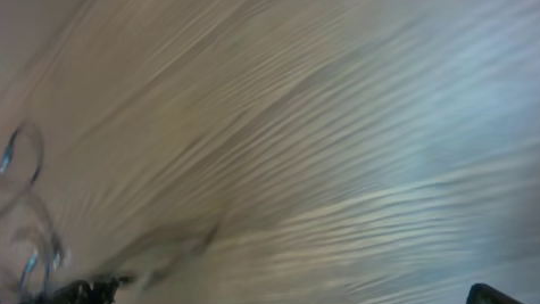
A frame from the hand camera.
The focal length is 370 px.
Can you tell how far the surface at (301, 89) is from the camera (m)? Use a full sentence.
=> The camera is separated from the surface at (301, 89) by 0.349 m.
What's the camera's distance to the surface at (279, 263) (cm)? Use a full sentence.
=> The distance from the camera to the surface at (279, 263) is 37.2 cm.
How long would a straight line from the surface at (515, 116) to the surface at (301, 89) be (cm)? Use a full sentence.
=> Taking depth into account, the surface at (515, 116) and the surface at (301, 89) are 17.6 cm apart.
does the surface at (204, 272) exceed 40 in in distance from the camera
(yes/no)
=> no
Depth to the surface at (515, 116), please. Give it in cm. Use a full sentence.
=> From where the picture was taken, the surface at (515, 116) is about 25.4 cm away.
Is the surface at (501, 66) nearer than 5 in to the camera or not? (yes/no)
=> no
